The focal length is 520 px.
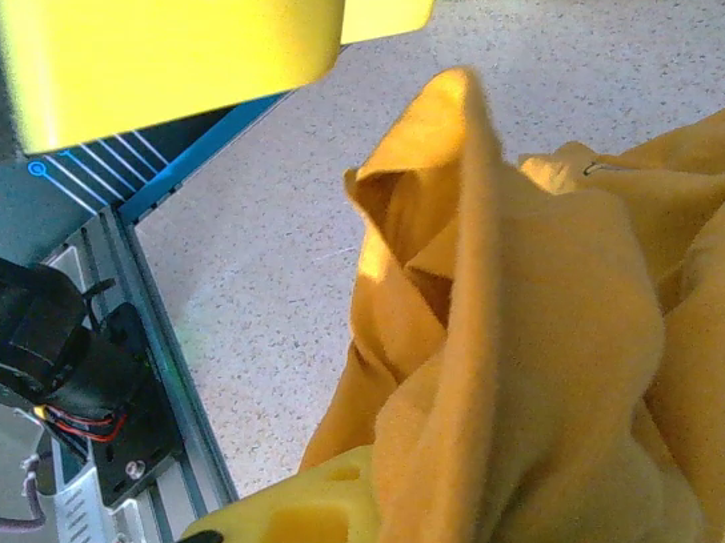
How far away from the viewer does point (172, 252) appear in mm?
545

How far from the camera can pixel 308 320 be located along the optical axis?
0.404 meters

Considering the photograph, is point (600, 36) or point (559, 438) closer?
point (559, 438)

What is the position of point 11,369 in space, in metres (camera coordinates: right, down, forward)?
(-0.221, 0.062, 0.333)

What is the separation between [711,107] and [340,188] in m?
0.290

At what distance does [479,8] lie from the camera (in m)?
0.540

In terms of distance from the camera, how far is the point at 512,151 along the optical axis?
404mm

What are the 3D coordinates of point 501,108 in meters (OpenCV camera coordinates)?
(0.118, -0.138, 0.439)

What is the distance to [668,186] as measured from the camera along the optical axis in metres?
0.182

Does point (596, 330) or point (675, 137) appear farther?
point (675, 137)

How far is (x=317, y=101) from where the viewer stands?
1.915ft

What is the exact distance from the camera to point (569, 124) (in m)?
0.392

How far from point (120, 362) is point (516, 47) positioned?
43.7 cm

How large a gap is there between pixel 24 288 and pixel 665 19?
51.5cm

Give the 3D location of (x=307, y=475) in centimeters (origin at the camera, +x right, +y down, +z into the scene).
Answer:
(-0.8, 3.1, 7.9)

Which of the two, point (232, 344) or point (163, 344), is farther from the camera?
point (163, 344)

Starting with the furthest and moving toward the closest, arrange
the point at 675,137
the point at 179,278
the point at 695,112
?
the point at 179,278
the point at 695,112
the point at 675,137

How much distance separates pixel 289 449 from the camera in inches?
13.59

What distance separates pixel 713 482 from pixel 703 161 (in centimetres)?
22.2

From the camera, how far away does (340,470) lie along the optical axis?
0.081 m

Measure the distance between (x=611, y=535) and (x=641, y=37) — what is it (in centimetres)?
45.7

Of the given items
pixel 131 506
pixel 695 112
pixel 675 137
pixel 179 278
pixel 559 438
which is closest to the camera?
pixel 559 438

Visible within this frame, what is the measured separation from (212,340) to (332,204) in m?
0.156
